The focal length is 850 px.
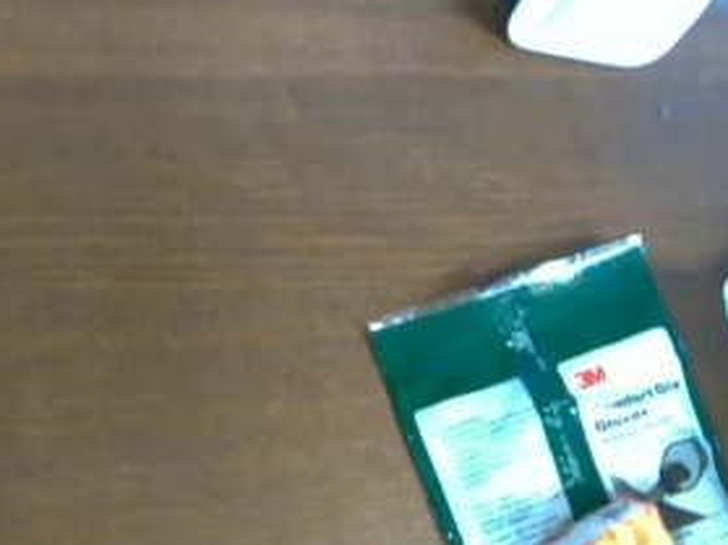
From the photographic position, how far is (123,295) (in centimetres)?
35.3

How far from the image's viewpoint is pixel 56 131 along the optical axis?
36.7 centimetres

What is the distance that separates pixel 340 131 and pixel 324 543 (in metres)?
0.191

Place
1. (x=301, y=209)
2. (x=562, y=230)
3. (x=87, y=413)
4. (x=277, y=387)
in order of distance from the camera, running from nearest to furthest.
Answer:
(x=87, y=413) → (x=277, y=387) → (x=301, y=209) → (x=562, y=230)

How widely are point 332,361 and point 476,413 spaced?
6.7cm

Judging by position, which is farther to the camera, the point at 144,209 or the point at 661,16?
the point at 661,16

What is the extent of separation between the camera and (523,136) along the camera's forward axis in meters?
0.441

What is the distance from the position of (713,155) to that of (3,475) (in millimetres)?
389

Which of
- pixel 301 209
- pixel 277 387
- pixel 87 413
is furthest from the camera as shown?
pixel 301 209

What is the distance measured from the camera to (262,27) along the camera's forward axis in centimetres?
41.5

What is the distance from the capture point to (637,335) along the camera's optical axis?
0.405 meters

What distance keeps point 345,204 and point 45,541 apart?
19.7cm

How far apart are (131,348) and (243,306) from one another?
0.171 feet

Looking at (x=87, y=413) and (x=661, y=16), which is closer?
(x=87, y=413)

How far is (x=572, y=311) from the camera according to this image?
0.402 metres

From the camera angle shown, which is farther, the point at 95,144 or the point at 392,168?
the point at 392,168

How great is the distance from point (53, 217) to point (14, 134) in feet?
0.137

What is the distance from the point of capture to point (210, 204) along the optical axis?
1.240 ft

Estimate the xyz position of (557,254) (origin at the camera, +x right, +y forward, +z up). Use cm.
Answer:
(9.3, 42.5, 0.8)

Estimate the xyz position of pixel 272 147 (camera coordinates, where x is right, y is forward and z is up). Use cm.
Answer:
(-4.3, 39.6, 5.7)

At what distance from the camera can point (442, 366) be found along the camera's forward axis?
14.98 inches

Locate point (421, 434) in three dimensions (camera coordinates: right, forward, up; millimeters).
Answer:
(24, 369, -71)

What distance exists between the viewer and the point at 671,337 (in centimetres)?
41.0
